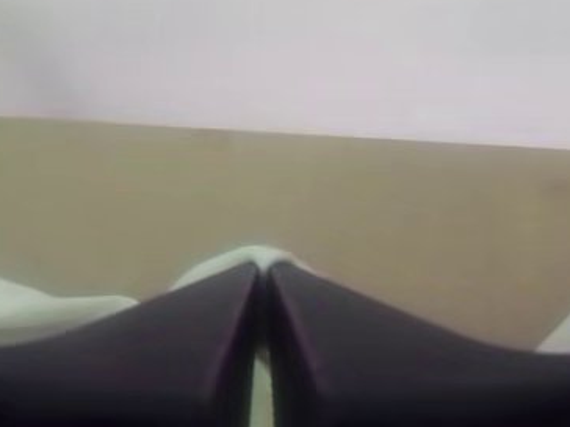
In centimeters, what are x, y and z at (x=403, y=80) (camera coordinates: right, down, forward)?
(12.2, -13.4, 52.8)

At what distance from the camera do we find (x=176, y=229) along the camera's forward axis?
444 mm

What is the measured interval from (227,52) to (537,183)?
0.360 metres

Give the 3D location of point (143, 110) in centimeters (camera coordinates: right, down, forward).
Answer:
(-19.5, -13.9, 71.2)

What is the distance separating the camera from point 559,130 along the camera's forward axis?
1.667 ft

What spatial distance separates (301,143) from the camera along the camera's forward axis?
0.467m

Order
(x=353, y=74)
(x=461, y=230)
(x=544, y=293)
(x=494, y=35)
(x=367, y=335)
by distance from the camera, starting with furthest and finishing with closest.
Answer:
(x=353, y=74)
(x=494, y=35)
(x=461, y=230)
(x=544, y=293)
(x=367, y=335)

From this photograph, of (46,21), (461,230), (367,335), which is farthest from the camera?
(46,21)

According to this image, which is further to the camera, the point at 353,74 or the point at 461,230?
the point at 353,74

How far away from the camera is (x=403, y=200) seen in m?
0.406

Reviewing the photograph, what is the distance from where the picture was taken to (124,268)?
0.432 m

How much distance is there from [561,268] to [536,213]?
0.049 m

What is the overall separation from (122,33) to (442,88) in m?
0.378

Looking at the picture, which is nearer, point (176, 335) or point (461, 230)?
point (176, 335)

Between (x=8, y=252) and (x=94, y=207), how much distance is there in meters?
0.102

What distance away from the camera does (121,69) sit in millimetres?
656

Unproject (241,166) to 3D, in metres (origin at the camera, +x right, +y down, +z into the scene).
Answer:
(-0.038, -0.041, 0.469)

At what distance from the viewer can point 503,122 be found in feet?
1.732

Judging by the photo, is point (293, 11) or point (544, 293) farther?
point (293, 11)

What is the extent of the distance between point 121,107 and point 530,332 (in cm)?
60.3

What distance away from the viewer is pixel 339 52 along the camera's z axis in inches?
20.73

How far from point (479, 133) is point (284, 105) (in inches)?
8.90

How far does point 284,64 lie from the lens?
565 millimetres
